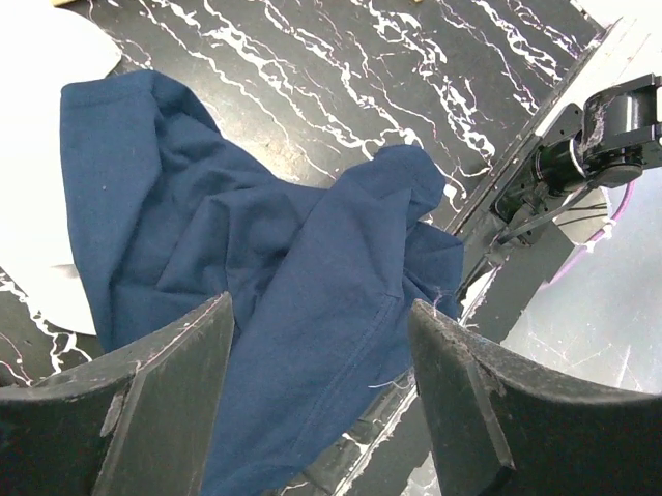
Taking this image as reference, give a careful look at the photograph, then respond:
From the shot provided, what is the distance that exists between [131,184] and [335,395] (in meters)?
0.24

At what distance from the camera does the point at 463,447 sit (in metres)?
0.09

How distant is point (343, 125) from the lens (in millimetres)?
445

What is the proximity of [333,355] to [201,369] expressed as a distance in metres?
0.23

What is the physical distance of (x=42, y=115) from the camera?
35.3cm

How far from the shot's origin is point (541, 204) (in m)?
0.48

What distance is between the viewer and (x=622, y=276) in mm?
517

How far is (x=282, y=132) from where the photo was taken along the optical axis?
0.42 meters

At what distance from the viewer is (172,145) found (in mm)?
373

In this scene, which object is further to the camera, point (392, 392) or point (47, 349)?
point (392, 392)

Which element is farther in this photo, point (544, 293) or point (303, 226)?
point (544, 293)

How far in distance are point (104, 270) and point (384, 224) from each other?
0.23m

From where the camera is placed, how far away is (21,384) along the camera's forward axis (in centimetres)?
33.0

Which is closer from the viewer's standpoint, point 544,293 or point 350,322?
point 350,322

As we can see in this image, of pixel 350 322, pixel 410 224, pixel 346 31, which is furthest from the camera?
pixel 346 31

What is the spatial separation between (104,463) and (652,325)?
639 mm

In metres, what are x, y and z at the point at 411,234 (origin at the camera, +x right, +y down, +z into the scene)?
(0.084, -0.014, 0.423)

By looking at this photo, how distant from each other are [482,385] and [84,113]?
0.38 m

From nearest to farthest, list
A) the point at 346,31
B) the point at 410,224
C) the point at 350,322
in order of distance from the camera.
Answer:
the point at 350,322 < the point at 410,224 < the point at 346,31

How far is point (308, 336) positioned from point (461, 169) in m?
0.28

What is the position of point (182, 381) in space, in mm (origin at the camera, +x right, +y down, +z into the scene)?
(-36, 32, 97)

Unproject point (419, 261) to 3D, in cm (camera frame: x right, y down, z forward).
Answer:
(8.8, 1.4, 41.0)

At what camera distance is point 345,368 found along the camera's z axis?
34.0cm
